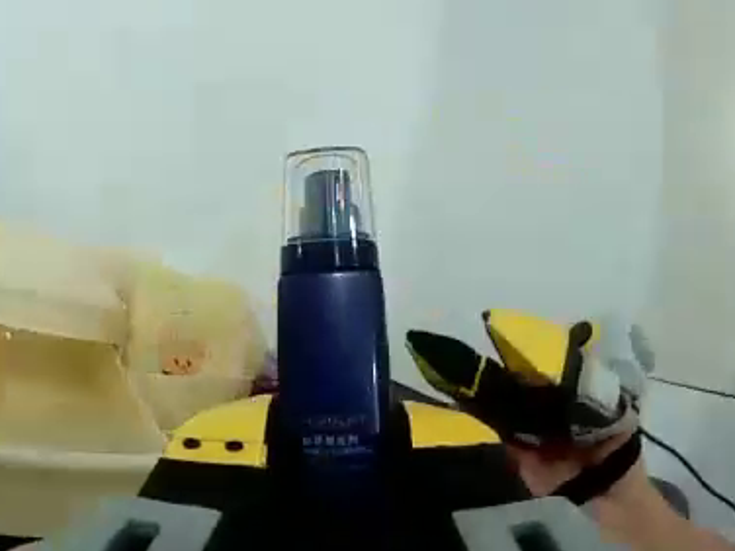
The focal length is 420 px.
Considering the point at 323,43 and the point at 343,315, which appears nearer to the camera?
the point at 343,315

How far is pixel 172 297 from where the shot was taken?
0.343 meters

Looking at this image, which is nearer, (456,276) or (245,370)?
(245,370)

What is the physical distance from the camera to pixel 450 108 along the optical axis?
83.1 cm

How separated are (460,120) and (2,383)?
2.825 feet

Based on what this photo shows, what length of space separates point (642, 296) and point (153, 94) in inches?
29.98

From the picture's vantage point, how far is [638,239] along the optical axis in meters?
0.568

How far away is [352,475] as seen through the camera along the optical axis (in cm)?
9.6

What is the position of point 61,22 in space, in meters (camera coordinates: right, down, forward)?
(-0.347, -0.278, 0.307)

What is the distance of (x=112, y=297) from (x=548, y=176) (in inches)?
27.26

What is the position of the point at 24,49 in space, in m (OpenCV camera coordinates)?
(-0.378, -0.236, 0.286)

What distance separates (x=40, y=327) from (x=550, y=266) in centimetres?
69.4

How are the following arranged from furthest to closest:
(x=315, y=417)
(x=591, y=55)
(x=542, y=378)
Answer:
(x=591, y=55)
(x=542, y=378)
(x=315, y=417)

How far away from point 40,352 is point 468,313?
678 millimetres

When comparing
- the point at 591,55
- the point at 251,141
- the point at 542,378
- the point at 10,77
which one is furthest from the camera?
the point at 591,55

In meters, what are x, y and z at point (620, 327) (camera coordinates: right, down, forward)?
(0.176, 0.042, 0.249)

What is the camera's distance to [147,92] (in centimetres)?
42.1

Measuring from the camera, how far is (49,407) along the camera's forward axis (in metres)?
0.195

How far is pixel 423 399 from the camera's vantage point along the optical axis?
0.727m

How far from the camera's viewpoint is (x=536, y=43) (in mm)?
709

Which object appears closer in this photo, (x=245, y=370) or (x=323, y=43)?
(x=245, y=370)

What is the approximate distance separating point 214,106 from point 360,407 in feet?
1.693

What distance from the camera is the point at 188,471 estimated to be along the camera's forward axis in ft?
0.243
